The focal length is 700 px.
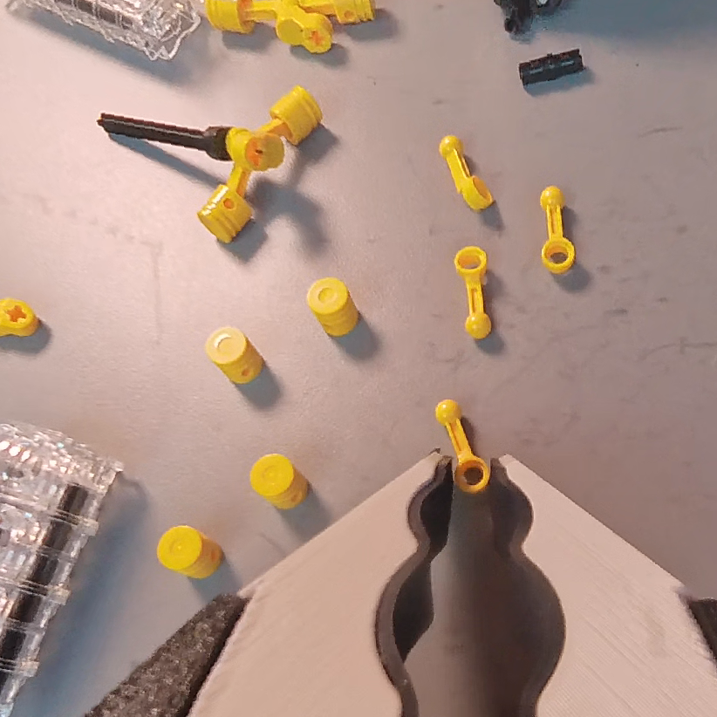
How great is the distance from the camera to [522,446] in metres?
0.153

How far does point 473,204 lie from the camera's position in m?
0.184

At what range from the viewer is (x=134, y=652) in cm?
15.3

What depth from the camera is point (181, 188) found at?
21.5 cm

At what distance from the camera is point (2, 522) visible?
6.15 inches

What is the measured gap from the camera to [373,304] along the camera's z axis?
181mm

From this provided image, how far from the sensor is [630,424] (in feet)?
0.487

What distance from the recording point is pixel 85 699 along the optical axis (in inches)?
5.92
